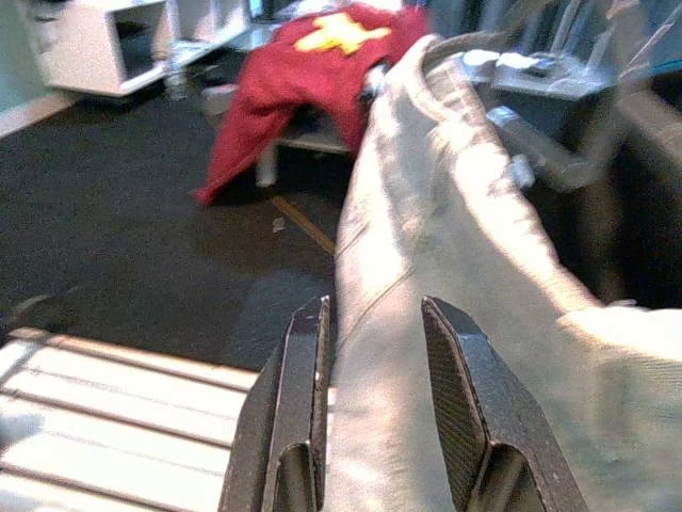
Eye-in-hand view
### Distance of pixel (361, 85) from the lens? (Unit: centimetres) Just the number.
116.0

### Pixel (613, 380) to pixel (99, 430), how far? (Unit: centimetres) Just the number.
97.4

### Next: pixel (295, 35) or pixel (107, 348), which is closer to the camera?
pixel (107, 348)

